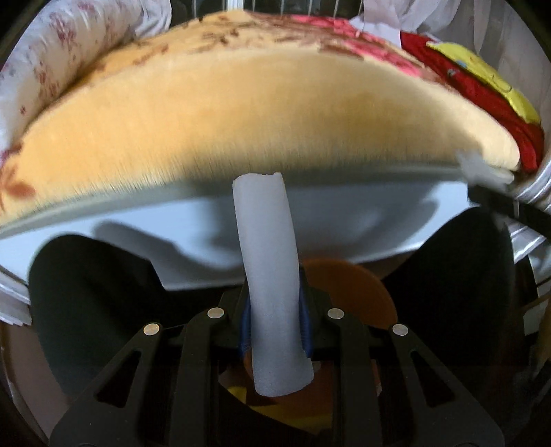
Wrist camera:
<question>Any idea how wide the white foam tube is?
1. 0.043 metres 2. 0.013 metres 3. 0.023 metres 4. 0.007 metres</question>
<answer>3</answer>
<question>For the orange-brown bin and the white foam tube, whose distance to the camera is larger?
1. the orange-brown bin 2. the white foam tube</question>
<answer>1</answer>
